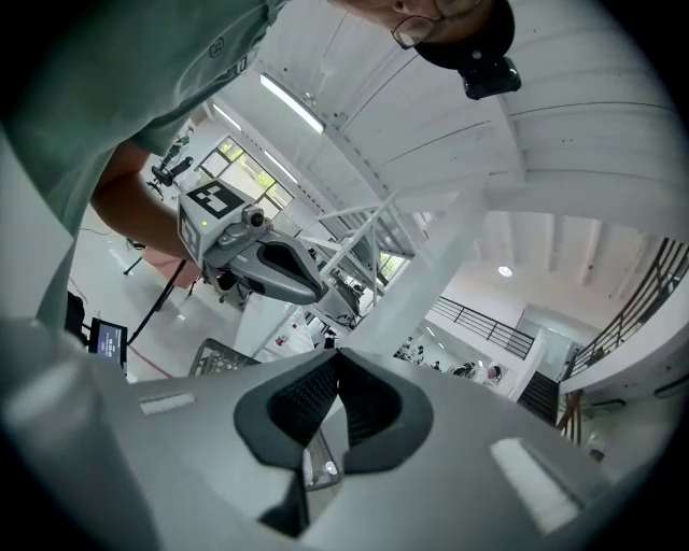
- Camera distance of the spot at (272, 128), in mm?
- The camera is 3150 millimetres from the spot at (272, 128).
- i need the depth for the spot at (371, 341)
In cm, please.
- Close to 106 centimetres.
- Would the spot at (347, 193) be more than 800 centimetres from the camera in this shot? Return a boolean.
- False
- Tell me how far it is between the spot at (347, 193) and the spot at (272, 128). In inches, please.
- My estimate is 103 inches.
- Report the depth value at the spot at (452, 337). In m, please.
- Its depth is about 5.84 metres.
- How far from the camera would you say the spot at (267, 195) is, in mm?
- Approximately 6129 millimetres.
